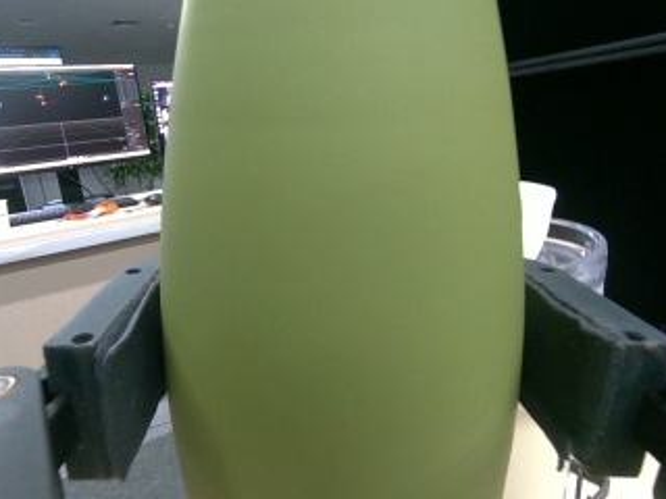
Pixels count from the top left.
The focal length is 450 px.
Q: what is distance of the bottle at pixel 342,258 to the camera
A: 6.2cm.
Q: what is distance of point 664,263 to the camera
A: 104.2cm.
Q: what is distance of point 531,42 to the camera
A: 116.6cm.
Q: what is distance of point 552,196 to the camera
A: 24.0cm.
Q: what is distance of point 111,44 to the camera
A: 388.7cm.
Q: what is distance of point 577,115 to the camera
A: 112.3cm.
